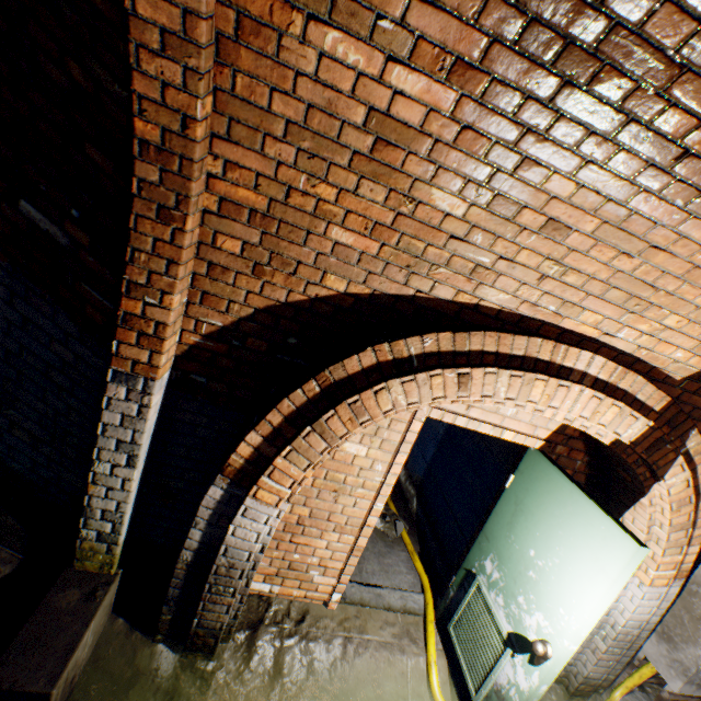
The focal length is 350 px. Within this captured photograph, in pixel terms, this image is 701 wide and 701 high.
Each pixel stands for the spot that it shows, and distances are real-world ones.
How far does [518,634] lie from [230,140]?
145 inches

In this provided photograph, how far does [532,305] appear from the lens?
2141mm

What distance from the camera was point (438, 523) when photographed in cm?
451

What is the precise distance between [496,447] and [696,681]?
248 cm

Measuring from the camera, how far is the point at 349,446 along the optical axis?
278 centimetres

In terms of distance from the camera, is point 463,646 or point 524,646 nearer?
point 524,646

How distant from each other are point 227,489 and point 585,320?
8.23 feet

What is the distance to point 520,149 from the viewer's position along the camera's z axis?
1.50 m

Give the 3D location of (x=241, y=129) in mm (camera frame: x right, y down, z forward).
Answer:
(-491, -994, 1578)

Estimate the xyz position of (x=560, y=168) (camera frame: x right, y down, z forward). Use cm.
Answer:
(92, -80, 154)

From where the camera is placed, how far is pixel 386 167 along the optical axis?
1640 millimetres

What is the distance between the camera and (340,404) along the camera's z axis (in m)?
2.10

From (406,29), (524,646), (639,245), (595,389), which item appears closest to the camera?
(406,29)

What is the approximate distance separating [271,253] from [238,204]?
0.30 meters

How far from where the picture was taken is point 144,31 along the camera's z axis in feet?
4.14

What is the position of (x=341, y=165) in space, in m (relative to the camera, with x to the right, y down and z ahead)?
(-0.04, -0.87, 1.66)

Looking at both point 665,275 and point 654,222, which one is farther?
point 665,275

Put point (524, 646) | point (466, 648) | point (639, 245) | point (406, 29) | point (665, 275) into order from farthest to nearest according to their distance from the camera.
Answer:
point (466, 648) → point (524, 646) → point (665, 275) → point (639, 245) → point (406, 29)

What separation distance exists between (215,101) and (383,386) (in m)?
1.61

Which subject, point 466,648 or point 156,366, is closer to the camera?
point 156,366

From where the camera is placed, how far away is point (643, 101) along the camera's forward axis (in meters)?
1.29

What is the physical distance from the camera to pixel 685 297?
2018mm

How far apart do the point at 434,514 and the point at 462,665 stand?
5.84ft
